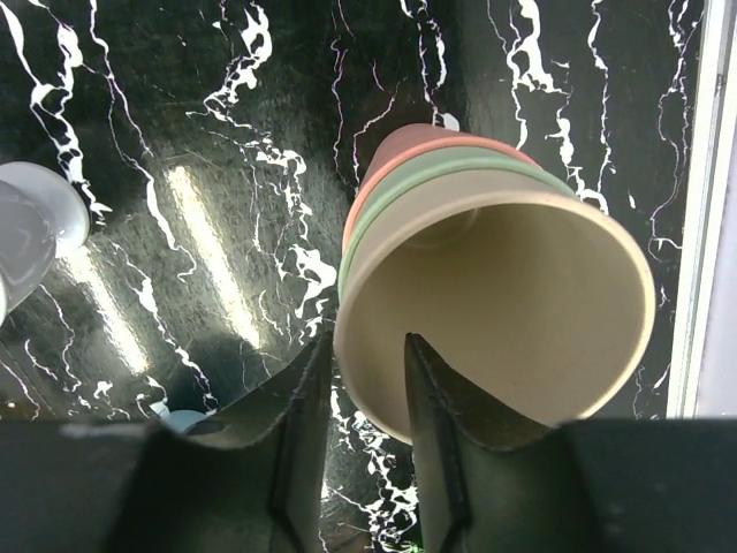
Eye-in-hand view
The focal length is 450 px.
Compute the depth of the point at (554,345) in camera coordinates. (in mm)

155 mm

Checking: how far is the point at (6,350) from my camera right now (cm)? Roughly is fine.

35 cm

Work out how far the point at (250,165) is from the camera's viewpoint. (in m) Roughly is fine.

0.29 m

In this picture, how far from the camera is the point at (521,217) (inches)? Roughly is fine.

8 in

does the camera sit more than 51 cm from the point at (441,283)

nope

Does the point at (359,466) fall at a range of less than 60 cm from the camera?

yep

